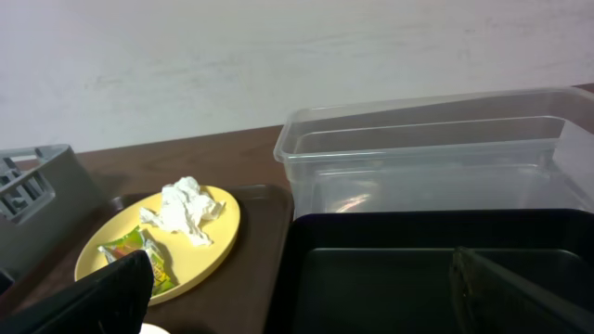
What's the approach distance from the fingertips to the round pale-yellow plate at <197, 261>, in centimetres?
18.1 cm
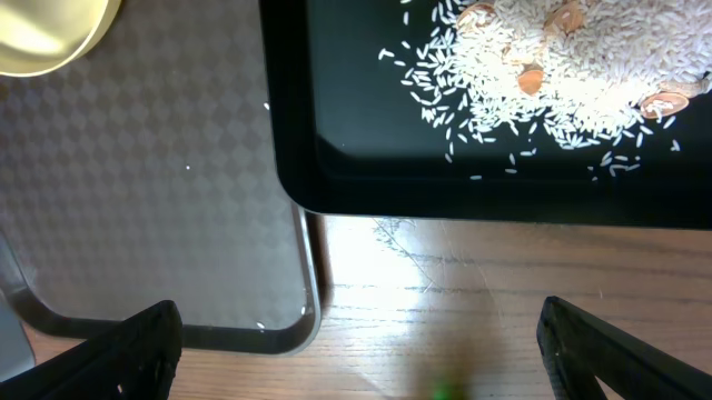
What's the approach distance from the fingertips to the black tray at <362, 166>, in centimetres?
14.0 cm
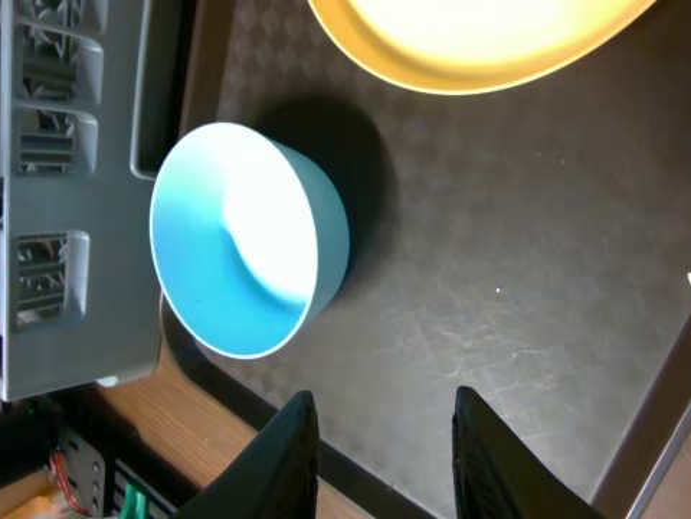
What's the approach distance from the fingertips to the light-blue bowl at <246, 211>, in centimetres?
19.9 cm
